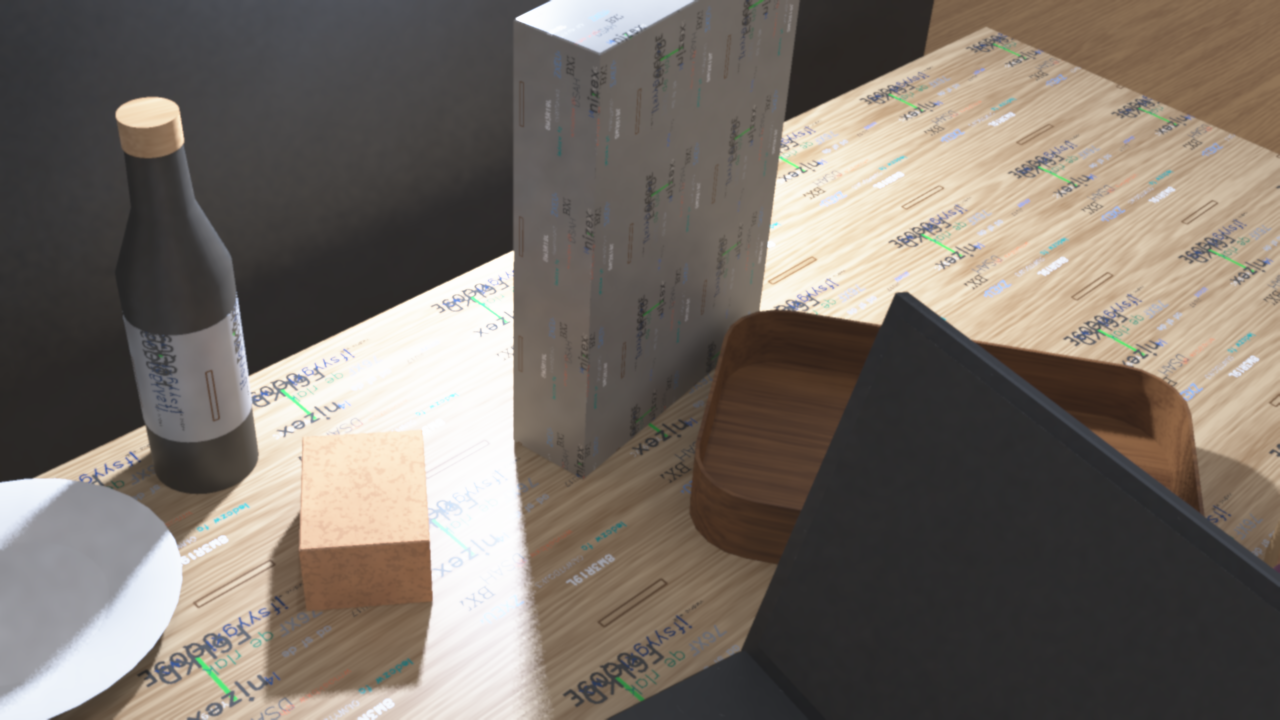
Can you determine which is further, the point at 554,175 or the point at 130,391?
the point at 130,391

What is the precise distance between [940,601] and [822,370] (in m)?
0.321

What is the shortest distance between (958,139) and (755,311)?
335mm

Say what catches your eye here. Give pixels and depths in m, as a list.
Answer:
- box [637, 206]: 0.804 m

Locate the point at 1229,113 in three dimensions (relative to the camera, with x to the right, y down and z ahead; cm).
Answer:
(116.1, -48.6, 295.8)

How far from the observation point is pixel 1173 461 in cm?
91.1

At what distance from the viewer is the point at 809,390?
0.959m

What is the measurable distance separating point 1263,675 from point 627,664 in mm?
330

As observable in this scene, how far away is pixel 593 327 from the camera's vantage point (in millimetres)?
820

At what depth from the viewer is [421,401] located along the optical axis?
936 mm

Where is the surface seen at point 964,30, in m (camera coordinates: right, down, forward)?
(0.688, -0.699, 3.186)

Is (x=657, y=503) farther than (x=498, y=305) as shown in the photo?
No

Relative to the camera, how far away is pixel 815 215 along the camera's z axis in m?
1.127

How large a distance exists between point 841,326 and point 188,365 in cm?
40.0

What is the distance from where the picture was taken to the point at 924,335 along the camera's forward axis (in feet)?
2.195

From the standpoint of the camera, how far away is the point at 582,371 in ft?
2.750

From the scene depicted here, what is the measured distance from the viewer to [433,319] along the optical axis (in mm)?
1002

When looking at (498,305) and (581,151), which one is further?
(498,305)
